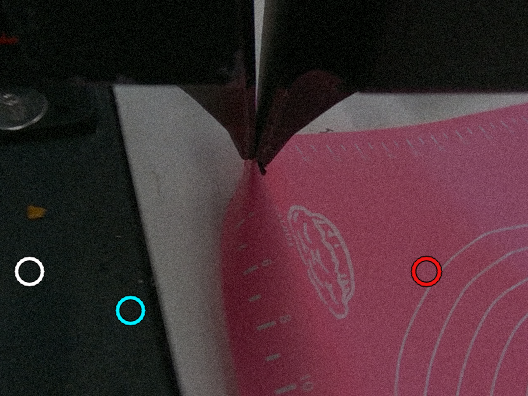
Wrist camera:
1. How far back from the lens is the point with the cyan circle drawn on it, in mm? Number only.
131
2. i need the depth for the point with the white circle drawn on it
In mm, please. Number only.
131
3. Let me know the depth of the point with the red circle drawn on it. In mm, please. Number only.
163
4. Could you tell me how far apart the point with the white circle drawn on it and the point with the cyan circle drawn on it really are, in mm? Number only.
42
